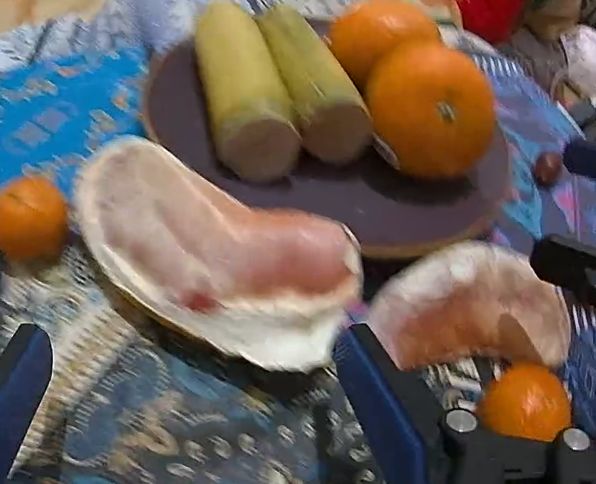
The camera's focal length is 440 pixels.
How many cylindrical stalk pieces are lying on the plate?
Two pieces.
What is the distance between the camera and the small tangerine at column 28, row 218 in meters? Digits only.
0.138
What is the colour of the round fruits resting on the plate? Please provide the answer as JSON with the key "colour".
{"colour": "orange"}
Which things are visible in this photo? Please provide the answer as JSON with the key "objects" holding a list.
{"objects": ["round dark plate", "orange citrus fruits", "yellowish-green cylindrical stalk pieces", "pieces of thick peel with a pale pink inside", "patterned cloth", "gripper parts"]}
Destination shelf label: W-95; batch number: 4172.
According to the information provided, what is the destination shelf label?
The destination shelf label is W-95.
